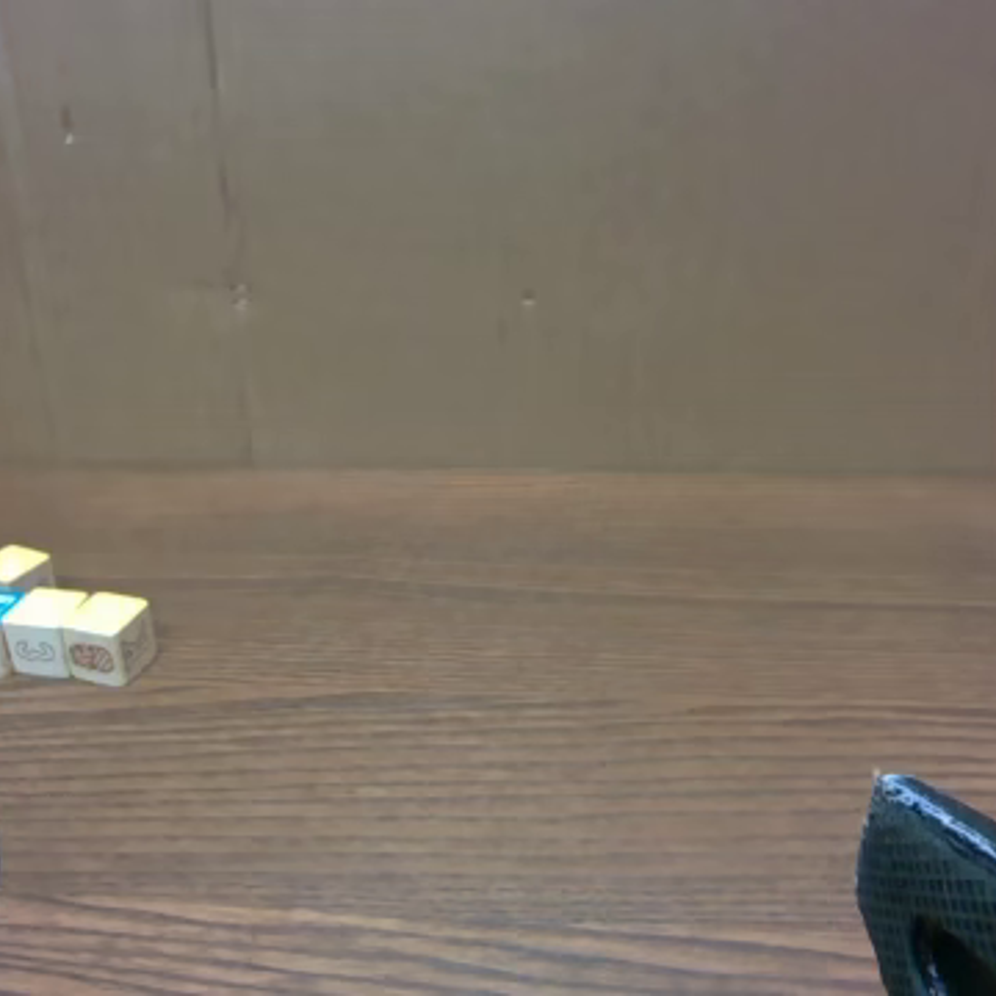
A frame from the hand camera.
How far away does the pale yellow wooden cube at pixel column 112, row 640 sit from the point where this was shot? 40.8 cm.
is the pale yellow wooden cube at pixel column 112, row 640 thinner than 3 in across Yes.
